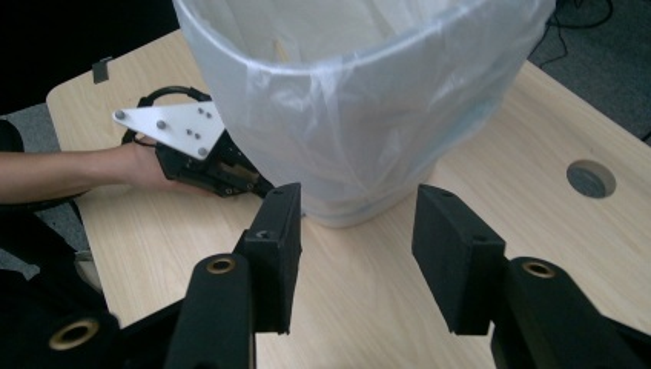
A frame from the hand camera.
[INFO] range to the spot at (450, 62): 17.3 centimeters
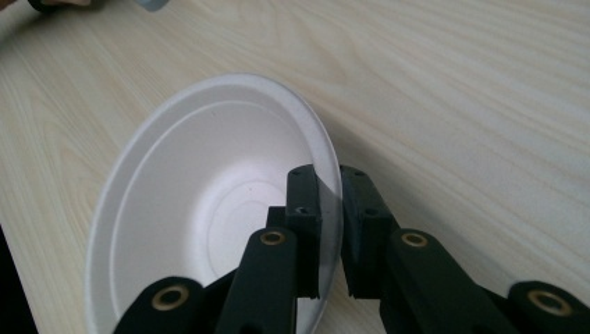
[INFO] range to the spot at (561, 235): 12.0 centimeters
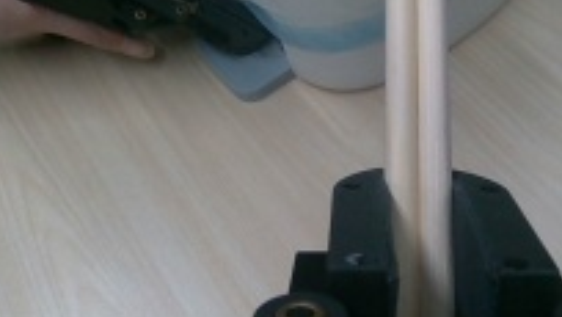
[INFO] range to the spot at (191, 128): 35.6 centimeters
